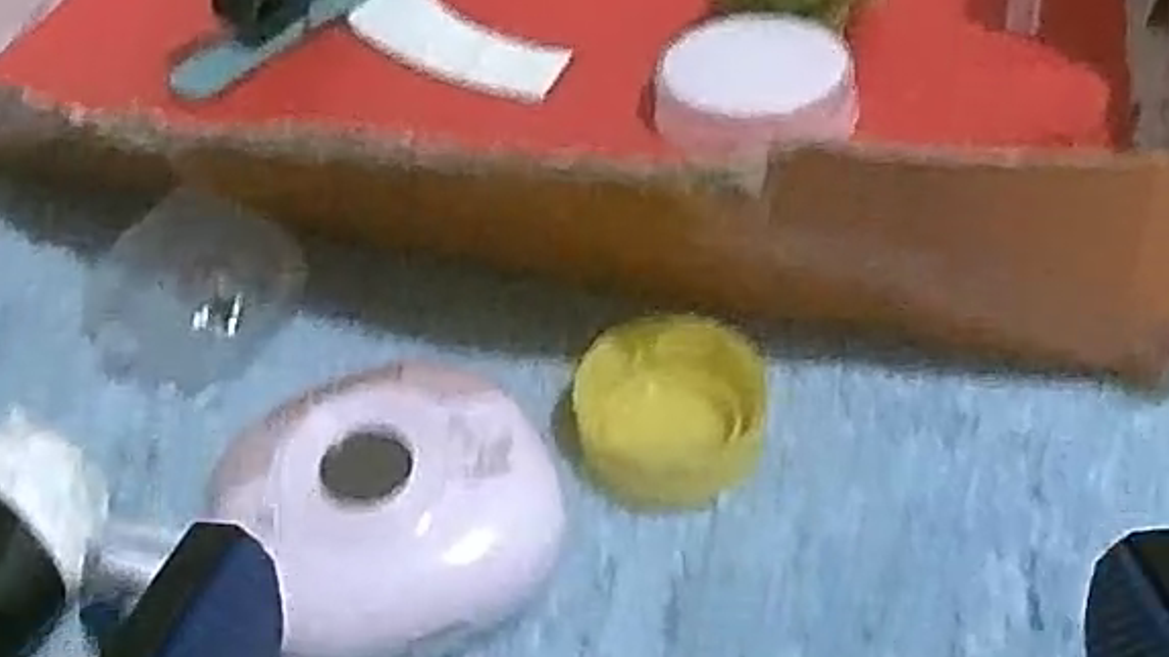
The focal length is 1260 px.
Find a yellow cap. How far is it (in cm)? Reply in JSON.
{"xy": [668, 396], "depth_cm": 19.9}
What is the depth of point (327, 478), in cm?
17.0
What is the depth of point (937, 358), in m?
0.213
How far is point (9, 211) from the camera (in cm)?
24.4
